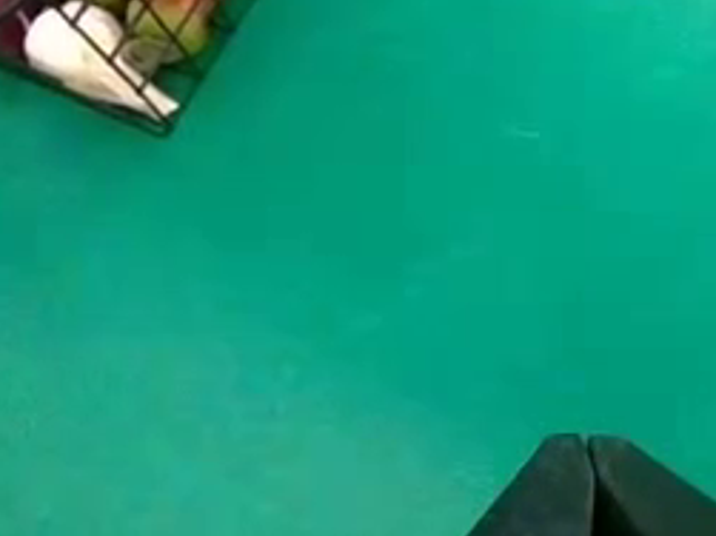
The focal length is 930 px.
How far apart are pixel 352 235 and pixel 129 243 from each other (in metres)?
0.111

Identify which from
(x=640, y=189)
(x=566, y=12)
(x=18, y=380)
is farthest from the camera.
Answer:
(x=18, y=380)

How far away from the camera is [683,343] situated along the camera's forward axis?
0.329 metres

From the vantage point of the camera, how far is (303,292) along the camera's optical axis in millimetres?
402

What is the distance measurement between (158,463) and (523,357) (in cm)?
15.9

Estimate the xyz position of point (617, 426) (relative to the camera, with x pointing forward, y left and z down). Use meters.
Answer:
(0.327, -0.095, 0.058)

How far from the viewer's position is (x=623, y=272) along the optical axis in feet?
1.144

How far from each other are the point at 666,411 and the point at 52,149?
32.9 centimetres

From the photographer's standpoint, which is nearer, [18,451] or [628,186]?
[628,186]

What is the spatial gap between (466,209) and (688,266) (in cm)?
9.6

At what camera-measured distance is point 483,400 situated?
1.153 ft

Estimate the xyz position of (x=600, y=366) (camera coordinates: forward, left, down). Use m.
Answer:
(0.338, -0.092, 0.037)

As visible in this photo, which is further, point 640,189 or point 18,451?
point 18,451

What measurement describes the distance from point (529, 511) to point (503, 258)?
295 mm

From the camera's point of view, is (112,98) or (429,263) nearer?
(429,263)

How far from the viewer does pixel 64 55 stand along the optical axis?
447mm

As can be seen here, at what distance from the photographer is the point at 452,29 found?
16.72 inches

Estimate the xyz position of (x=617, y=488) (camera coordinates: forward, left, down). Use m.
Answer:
(0.085, -0.025, 0.021)

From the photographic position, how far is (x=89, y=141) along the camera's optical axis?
484mm

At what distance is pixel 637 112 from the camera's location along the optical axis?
14.64 inches

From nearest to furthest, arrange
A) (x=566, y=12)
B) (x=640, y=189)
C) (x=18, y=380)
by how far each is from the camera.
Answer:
(x=640, y=189) < (x=566, y=12) < (x=18, y=380)

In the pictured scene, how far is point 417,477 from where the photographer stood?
1.148 ft

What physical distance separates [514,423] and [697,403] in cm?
6.8
